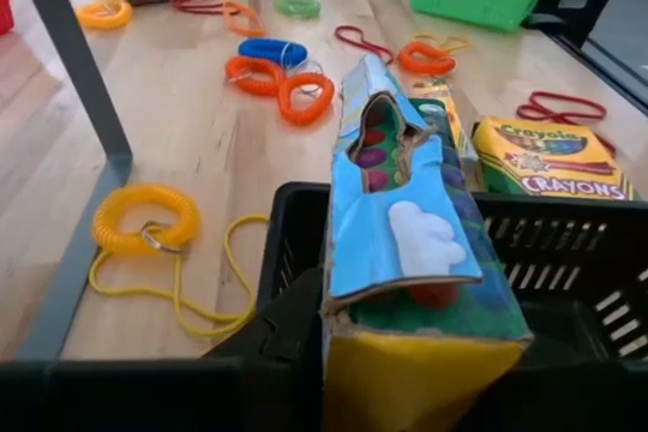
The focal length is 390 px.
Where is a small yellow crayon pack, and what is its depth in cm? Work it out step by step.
Pixel: (547, 160)
Opposite edges: (478, 153), (617, 167)
Apparent span = √((617 − 478)² + (167 − 153)²) = 140 px
Real span ≈ 7.8 cm
Depth = focal length × real span ÷ apparent span = 390 × 7.8 ÷ 140 = 21.7 cm
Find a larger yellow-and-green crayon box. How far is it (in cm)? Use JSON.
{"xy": [417, 355], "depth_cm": 5.4}
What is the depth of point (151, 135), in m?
0.26
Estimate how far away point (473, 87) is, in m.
0.34
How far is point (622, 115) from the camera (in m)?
0.32
